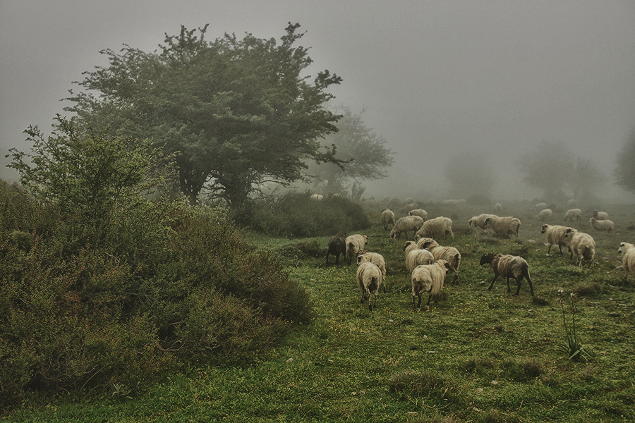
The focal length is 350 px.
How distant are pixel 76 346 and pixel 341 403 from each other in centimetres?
373

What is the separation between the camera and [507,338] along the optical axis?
7227 millimetres

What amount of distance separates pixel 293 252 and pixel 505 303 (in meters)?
8.84

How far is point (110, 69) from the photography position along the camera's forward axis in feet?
69.2

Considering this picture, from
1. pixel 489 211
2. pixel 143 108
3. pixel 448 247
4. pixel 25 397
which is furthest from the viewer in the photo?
pixel 489 211

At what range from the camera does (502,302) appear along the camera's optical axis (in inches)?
385

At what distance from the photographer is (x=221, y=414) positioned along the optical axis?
4.57 m

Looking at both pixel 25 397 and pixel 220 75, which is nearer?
pixel 25 397

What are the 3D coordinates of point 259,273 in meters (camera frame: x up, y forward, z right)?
(-1.41, 8.02, -1.32)

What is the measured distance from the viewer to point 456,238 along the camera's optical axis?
18766 mm

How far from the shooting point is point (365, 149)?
146 feet

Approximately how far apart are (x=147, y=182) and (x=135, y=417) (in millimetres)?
5077

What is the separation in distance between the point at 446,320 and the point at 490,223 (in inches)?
560

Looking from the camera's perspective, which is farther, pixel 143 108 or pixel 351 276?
pixel 143 108

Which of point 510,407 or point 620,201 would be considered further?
point 620,201

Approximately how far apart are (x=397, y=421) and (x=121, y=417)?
3472 mm

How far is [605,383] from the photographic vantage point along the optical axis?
5051mm

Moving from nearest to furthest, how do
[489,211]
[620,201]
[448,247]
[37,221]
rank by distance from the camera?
1. [37,221]
2. [448,247]
3. [489,211]
4. [620,201]

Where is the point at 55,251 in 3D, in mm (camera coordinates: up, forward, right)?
(-666, 5863, -4382)

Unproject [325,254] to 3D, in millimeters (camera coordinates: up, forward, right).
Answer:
(-1980, 16266, 376)

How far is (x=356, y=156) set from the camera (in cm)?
4422

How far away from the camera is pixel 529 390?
502cm

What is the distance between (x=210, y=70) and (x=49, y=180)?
46.3ft
